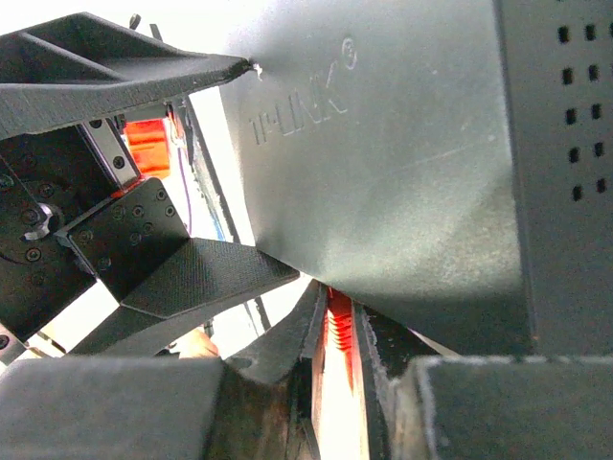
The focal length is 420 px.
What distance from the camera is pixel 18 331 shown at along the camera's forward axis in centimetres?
17.6

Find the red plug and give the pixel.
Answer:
(339, 321)

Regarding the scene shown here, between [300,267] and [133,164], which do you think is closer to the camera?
[300,267]

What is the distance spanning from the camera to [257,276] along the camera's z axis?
0.602 feet

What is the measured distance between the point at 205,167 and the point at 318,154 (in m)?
0.388

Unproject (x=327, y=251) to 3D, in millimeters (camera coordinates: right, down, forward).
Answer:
(6, 6, 118)

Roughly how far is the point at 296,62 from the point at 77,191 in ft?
0.441

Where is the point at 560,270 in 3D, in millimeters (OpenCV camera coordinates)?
(35, 6, 53)

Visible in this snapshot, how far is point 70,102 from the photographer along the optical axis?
0.127 m

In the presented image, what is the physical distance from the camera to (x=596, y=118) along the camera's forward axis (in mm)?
53

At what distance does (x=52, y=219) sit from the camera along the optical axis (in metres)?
0.186

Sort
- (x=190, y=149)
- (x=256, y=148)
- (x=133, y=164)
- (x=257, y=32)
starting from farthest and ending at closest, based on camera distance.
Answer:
(x=190, y=149) > (x=133, y=164) > (x=256, y=148) > (x=257, y=32)

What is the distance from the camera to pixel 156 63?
14.5cm

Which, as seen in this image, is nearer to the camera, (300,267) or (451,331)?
(451,331)

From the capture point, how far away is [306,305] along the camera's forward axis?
0.113m

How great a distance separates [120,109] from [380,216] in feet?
0.299

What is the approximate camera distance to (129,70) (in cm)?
14.4

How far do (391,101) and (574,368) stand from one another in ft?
0.174
